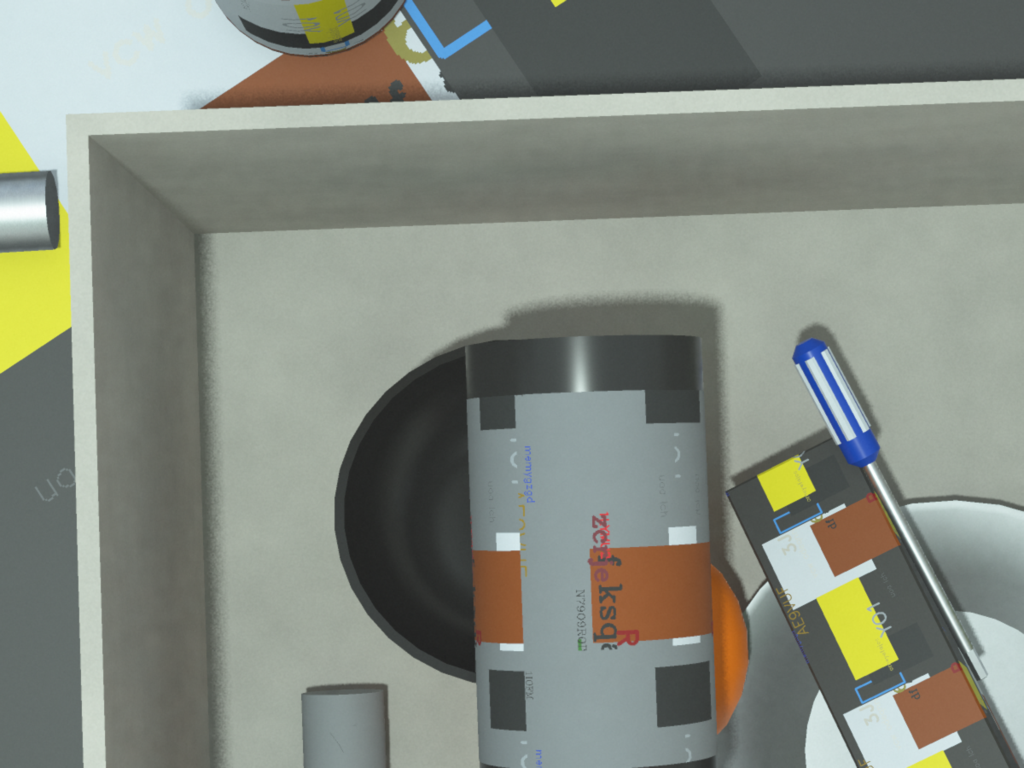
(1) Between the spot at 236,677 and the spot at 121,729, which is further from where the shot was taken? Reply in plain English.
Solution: The spot at 236,677 is further.
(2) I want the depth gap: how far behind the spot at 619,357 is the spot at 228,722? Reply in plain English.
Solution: Looks like 17 cm.
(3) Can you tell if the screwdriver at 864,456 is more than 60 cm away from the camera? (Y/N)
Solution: Y
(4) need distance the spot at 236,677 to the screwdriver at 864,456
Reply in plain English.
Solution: About 23 cm, straight-line.
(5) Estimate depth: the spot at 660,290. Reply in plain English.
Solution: Depth: 86 cm.
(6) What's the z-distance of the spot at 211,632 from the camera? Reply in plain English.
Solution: About 86 cm.
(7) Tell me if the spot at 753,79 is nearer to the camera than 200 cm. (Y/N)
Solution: Y
